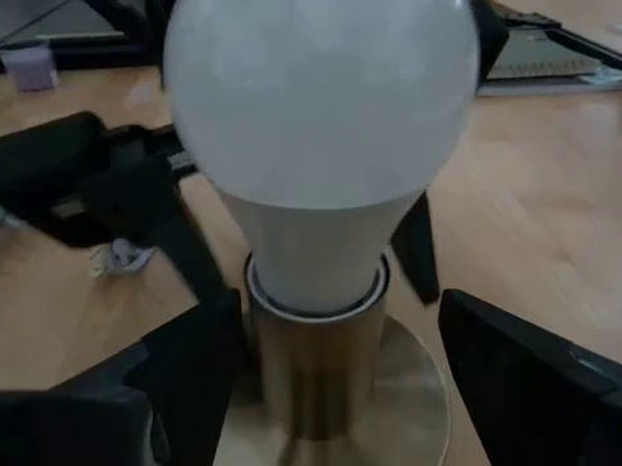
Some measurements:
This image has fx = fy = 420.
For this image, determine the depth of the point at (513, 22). approx. 56.6 centimetres
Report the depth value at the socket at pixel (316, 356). approx. 11.9 centimetres
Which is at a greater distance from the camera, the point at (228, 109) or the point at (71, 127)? the point at (71, 127)
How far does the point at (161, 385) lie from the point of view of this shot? approx. 6.1 centimetres
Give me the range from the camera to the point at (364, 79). approx. 6.5 centimetres
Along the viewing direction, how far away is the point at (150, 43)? approx. 49.2 centimetres
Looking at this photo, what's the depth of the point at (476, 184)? approx. 29.4 centimetres
